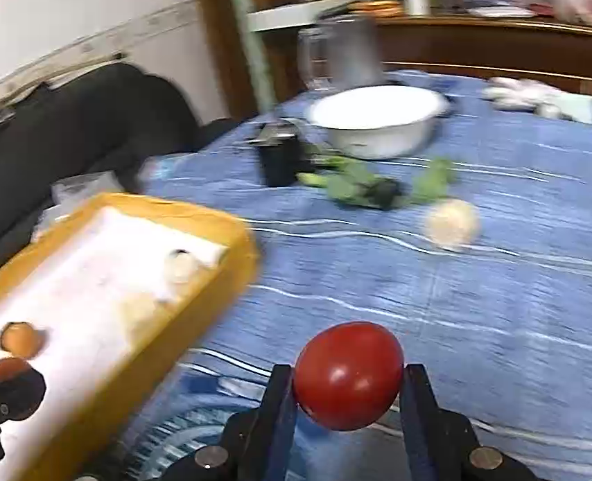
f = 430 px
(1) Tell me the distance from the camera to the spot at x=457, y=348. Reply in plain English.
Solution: About 9.6 inches.
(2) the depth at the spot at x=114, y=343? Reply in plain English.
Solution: Maybe 12.1 inches.
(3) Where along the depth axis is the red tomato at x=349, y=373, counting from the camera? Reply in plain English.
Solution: 4.1 inches.
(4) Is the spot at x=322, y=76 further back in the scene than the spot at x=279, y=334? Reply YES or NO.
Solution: YES
